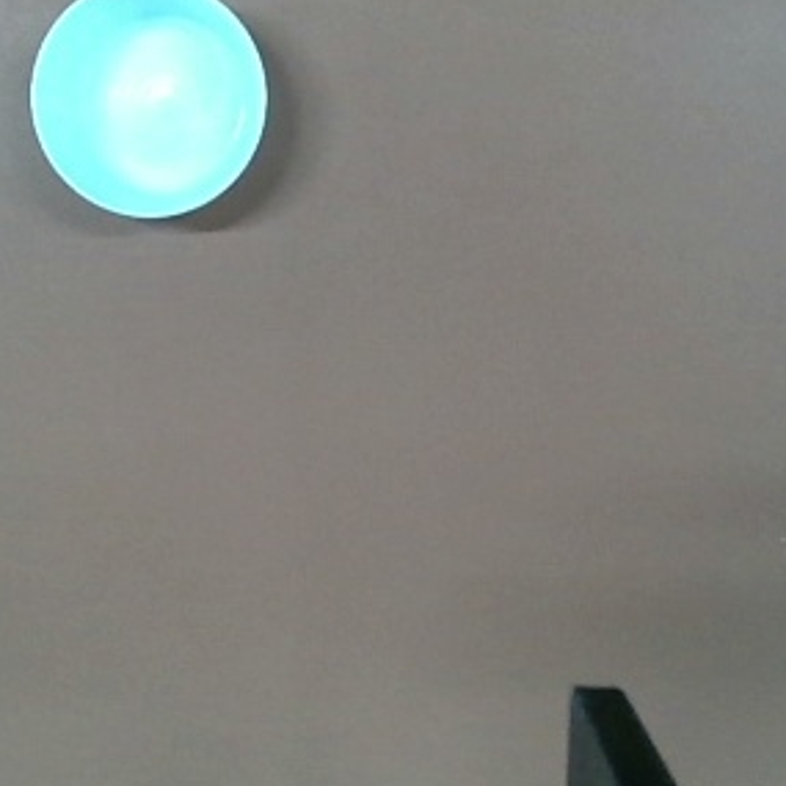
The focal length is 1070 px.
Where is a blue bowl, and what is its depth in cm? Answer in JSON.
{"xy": [147, 95], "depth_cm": 57.1}
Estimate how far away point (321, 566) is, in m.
0.598
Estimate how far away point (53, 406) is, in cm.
59.5
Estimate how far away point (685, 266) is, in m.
0.572
